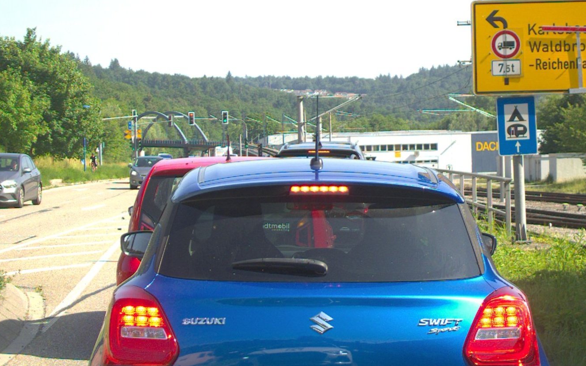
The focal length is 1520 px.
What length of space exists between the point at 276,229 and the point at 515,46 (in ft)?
44.4

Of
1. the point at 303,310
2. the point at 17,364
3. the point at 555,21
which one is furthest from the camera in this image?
the point at 555,21

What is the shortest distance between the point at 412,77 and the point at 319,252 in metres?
14.2

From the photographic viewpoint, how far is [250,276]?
5.50 m

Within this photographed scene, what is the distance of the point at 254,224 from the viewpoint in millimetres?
6399

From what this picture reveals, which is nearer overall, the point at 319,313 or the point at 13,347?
the point at 319,313

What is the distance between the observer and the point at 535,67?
19.2m

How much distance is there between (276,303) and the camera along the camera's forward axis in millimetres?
5281

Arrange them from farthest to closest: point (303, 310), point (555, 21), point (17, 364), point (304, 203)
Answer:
point (555, 21) → point (17, 364) → point (304, 203) → point (303, 310)

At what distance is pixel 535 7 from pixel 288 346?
1456cm

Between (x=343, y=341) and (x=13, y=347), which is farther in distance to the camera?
(x=13, y=347)

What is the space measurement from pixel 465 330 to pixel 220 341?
33.9 inches

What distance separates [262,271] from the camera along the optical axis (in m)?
5.36

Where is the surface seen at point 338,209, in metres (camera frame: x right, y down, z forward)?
(0.17, 0.10, 5.58)

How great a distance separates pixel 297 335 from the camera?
526 cm

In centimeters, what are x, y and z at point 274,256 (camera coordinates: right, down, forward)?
(-8, 32, 656)

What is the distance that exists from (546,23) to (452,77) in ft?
4.46

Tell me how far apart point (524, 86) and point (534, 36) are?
64 centimetres

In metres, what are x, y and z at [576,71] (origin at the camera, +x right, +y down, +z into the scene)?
(3.58, -1.40, 19.21)

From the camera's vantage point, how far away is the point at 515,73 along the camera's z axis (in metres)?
19.2

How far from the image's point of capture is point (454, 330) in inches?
209

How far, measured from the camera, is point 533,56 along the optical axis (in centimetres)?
1923

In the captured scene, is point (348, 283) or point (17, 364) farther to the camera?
point (17, 364)
